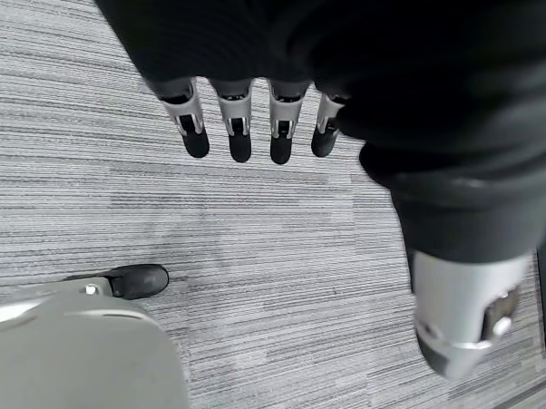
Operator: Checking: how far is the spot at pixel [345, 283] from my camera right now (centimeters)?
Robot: 76.0
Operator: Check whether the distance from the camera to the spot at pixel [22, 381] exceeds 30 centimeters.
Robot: no
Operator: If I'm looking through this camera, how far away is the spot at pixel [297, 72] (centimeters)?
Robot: 7.1
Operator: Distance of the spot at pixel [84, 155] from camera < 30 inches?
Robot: yes
